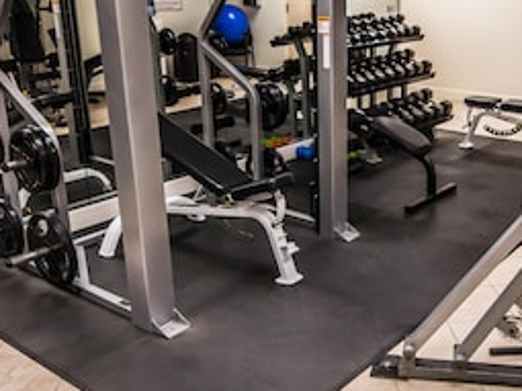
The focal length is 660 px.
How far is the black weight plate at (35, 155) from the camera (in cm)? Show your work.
Edges: (35, 126), (35, 192)
True span ≈ 29.5 cm
Span in the image = 192 - 126 = 66 px
Depth = focal length × true span / span in the image = 660 × 29.5 / 66 = 295.0 cm
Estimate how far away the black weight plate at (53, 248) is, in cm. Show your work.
Edges: (41, 213), (63, 286)
True span ≈ 37.1 cm
Span in the image = √((63 - 41)² + (286 - 213)²) = 76 px
Depth = focal length × true span / span in the image = 660 × 37.1 / 76 = 322.2 cm
